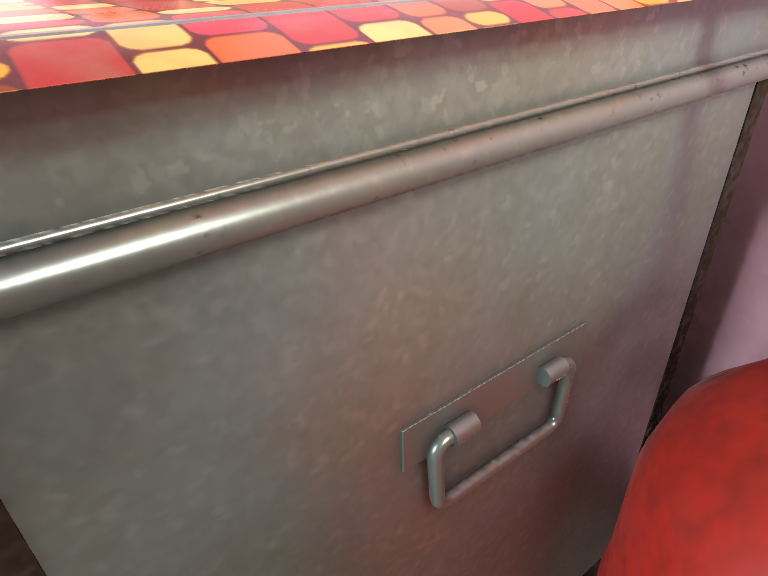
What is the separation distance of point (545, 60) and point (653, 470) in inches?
11.08

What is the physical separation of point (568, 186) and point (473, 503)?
24.2 cm

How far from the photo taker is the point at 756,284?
1.898 feet

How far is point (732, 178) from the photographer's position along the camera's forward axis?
451 mm

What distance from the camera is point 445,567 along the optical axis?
0.43 m

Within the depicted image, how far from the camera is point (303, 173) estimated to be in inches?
7.65

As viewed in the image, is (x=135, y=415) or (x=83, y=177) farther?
(x=135, y=415)

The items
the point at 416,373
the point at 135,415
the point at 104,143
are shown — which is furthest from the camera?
the point at 416,373

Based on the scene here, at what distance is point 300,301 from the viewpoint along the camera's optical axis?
8.98 inches

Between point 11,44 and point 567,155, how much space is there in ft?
0.83

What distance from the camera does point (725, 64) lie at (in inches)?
13.81

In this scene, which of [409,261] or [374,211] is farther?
[409,261]

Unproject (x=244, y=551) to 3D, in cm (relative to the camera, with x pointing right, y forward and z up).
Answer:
(-6.9, 27.2, -13.1)

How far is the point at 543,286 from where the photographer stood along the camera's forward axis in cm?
34.2

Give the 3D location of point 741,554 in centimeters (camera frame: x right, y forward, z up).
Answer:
(19.2, 29.4, -14.3)

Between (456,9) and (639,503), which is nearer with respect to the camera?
(456,9)

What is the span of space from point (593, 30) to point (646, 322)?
11.19 inches

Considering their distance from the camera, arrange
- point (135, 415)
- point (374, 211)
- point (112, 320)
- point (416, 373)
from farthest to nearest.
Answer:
point (416, 373), point (374, 211), point (135, 415), point (112, 320)

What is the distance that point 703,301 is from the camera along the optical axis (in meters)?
0.63

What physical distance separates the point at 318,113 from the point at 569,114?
0.14 meters

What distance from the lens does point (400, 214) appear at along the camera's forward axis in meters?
0.24

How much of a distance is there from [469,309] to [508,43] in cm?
13.6

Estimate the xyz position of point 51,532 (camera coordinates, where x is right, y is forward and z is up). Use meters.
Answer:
(-0.122, 0.201, -0.090)
